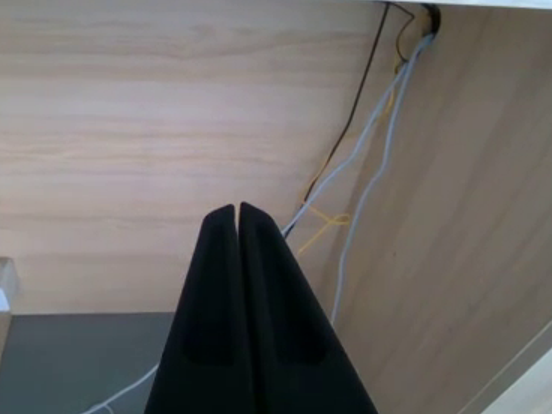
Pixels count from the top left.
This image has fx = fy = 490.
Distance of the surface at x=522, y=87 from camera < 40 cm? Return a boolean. False
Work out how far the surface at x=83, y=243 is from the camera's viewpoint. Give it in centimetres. It's 96.7 cm away.
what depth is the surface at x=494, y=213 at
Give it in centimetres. 63.7 cm, roughly.
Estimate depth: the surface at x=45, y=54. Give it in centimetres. The depth is 71.5 cm.
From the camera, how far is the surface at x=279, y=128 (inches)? Somewhere near 34.5 in.
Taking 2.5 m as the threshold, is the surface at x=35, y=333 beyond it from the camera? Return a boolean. False
